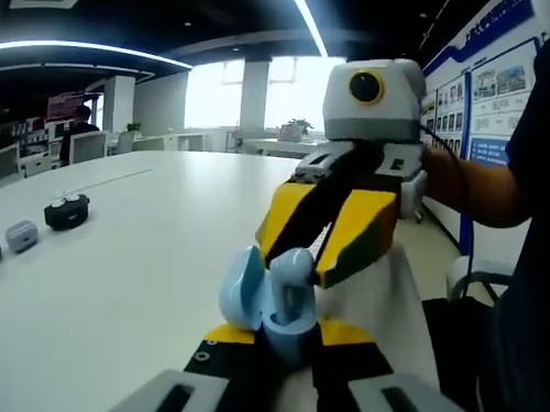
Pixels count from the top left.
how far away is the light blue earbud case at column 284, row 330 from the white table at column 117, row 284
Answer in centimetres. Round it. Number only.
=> 14
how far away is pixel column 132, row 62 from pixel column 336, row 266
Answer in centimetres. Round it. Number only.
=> 629
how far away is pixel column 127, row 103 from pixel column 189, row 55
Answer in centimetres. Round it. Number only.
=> 233
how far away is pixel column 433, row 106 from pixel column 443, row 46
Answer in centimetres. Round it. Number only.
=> 102
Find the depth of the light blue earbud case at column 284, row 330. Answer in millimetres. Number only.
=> 80
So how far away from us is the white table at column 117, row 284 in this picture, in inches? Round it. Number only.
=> 5
